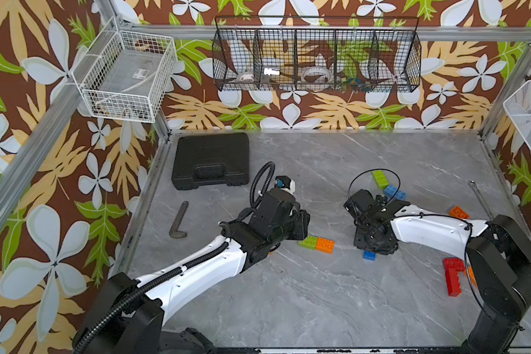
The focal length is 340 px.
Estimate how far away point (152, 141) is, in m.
1.198
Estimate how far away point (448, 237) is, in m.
0.546
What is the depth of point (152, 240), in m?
0.966
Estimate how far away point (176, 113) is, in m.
1.229
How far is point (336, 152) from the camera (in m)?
1.174
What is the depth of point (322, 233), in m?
0.982
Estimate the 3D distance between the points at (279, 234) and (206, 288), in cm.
20.3
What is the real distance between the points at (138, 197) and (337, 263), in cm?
68.3
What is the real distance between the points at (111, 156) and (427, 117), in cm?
104.1
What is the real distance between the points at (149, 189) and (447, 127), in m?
1.085
